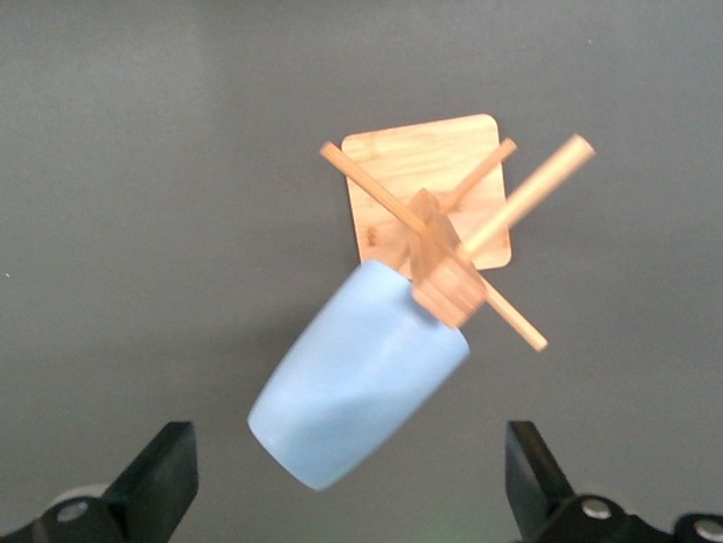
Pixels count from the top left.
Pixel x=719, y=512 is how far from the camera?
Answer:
Approximately 0.628 m.
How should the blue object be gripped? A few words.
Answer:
Gently, around its sides
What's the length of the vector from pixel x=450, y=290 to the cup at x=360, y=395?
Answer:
Approximately 0.068 m.
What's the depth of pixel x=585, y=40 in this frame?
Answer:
Approximately 0.520 m.
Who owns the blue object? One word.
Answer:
Unknown
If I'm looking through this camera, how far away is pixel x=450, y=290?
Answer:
Approximately 0.236 m.
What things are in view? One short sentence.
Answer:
A light blue cup, a wooden rack with pegs and a square base, and two black gripper fingers on a grey surface.
